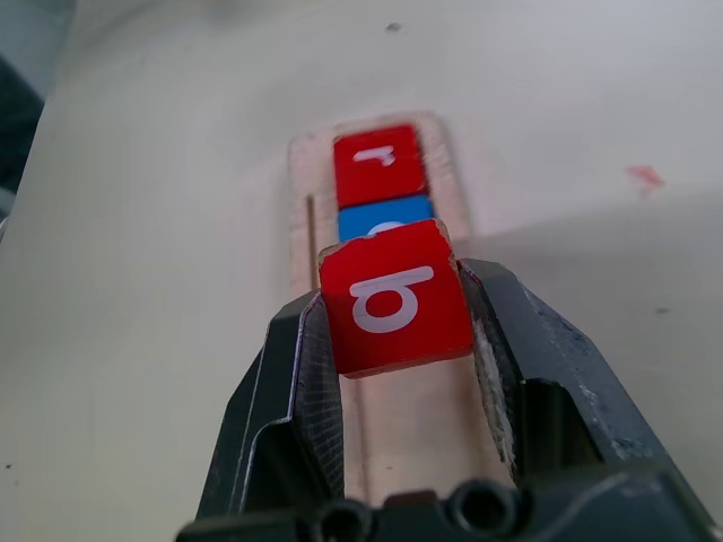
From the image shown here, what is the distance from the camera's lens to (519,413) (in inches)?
2.48

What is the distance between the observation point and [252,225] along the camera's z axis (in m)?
0.160

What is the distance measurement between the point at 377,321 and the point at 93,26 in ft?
0.833

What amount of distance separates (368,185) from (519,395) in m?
0.100

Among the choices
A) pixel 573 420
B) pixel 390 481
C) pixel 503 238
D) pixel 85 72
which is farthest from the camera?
pixel 85 72

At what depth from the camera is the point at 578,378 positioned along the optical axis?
0.061 meters

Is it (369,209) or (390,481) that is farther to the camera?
(369,209)

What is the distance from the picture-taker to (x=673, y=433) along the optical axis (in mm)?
108

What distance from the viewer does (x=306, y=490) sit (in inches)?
2.64

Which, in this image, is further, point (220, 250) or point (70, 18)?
point (70, 18)

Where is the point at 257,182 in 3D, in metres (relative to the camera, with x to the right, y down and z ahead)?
(-0.038, -0.034, 0.169)

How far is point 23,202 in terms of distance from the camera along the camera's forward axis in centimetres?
18.5

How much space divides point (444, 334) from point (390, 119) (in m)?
0.104

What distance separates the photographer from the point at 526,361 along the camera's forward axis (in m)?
0.063

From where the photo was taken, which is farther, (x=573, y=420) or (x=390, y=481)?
(x=390, y=481)

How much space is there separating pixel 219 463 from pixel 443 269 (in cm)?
6.1

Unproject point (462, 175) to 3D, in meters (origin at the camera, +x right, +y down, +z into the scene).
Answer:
(0.037, -0.033, 0.155)

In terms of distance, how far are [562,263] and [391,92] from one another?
3.80 inches

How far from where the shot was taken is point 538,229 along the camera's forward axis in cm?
14.1

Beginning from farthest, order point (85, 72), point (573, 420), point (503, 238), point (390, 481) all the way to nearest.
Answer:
point (85, 72) → point (503, 238) → point (390, 481) → point (573, 420)

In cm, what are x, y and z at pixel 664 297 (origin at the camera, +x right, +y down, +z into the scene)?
(8.7, 0.8, 12.5)

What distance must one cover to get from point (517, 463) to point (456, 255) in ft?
0.257

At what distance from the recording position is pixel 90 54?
0.230 metres
